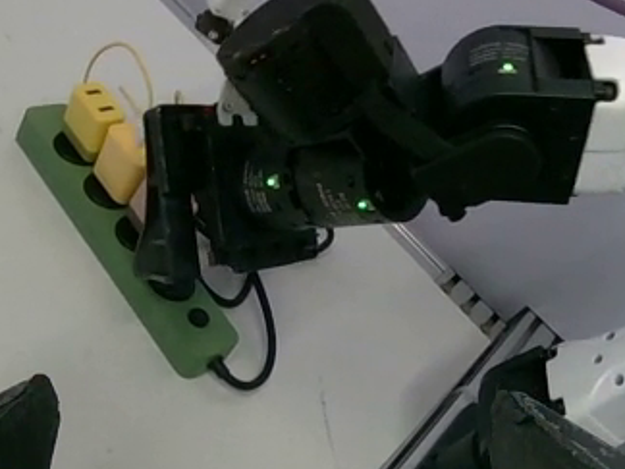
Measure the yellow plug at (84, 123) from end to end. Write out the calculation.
Physical size ≈ 4.6 cm
Opposite edges: (71, 141), (108, 91)
Size in the image = sqrt((108 - 71)^2 + (141 - 91)^2) = 62 px
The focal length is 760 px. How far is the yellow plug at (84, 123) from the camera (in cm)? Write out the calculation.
Distance = focal length * physical size / size in the image = 760 * 4.6 / 62 = 56.4 cm
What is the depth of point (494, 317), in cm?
82.8
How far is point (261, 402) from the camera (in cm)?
57.5
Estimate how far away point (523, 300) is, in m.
0.828
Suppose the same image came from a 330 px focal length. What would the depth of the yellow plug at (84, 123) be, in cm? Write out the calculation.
Distance = focal length * physical size / size in the image = 330 * 4.6 / 62 = 24.5 cm
